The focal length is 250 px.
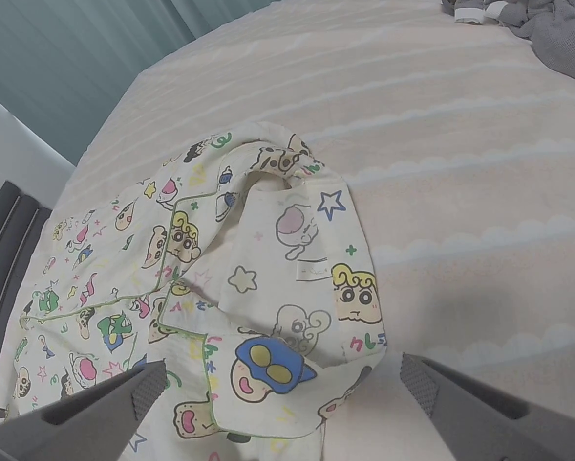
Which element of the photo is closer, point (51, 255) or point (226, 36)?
point (51, 255)

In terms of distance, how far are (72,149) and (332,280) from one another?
2501 millimetres

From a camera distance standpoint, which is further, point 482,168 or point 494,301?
point 482,168

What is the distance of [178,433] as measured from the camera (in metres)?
0.118

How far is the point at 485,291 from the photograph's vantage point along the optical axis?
0.140m

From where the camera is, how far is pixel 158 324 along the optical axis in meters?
0.168

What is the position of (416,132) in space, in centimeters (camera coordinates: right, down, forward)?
(12.8, -9.6, 22.6)

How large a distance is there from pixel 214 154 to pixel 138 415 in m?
0.231

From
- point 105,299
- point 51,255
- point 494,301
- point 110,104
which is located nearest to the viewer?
point 494,301

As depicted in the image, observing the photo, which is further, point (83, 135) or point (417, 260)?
point (83, 135)

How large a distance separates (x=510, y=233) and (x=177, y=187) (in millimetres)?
315

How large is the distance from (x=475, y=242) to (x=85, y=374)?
39.5cm

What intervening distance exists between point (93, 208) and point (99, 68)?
1.473 meters

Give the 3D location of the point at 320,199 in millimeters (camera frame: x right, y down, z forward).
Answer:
(27, -25, 206)

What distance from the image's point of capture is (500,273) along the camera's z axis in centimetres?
14.1

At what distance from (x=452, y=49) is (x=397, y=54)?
0.082 m

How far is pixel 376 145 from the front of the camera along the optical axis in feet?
0.772

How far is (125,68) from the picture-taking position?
1.217 m

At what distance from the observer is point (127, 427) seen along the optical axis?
0.057 m

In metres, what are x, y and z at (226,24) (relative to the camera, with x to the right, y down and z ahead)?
(-0.248, -0.874, 0.878)

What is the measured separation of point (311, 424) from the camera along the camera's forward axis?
0.404 feet

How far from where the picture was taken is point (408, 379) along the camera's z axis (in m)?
0.089

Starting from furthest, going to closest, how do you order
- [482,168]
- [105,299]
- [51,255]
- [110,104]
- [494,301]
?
1. [110,104]
2. [51,255]
3. [105,299]
4. [482,168]
5. [494,301]
